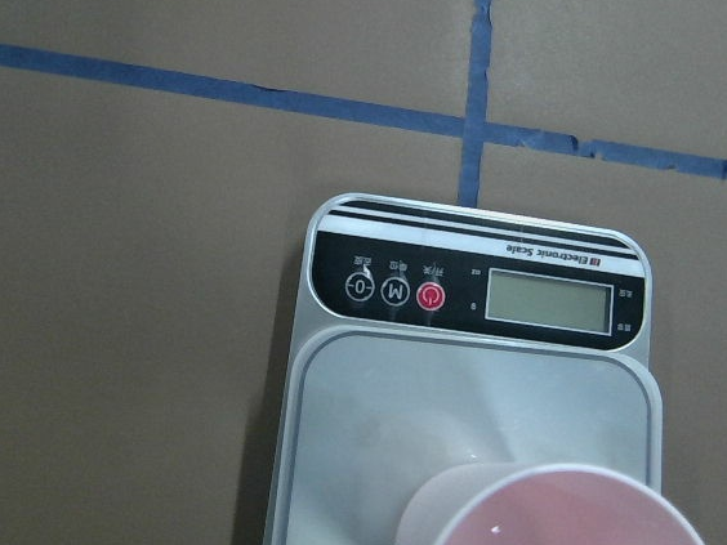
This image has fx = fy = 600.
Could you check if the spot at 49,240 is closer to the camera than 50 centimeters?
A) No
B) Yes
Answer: B
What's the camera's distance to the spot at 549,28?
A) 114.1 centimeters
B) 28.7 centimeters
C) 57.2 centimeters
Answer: B
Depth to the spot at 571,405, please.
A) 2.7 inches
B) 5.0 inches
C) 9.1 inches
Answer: C
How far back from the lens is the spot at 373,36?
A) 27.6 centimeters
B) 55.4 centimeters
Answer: A
